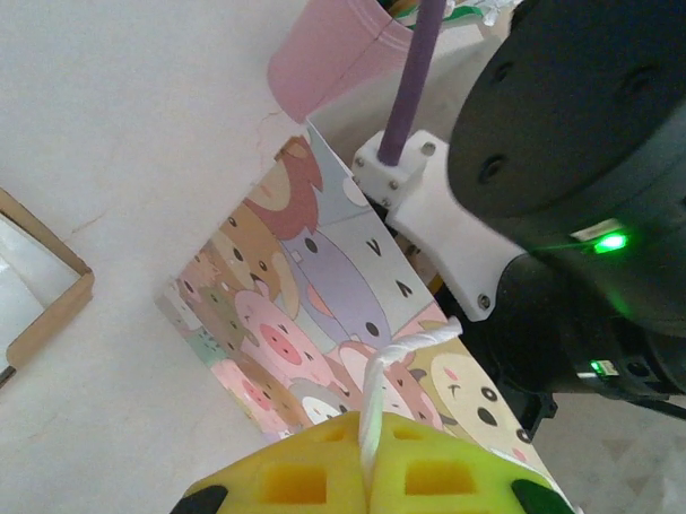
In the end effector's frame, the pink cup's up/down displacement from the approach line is 8.2 cm up.
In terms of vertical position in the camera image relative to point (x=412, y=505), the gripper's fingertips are further up.
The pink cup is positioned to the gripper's left.
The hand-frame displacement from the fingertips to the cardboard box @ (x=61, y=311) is 17.8 cm left, 6.1 cm down and 15.0 cm forward.
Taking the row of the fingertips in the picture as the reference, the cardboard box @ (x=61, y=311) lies above it.
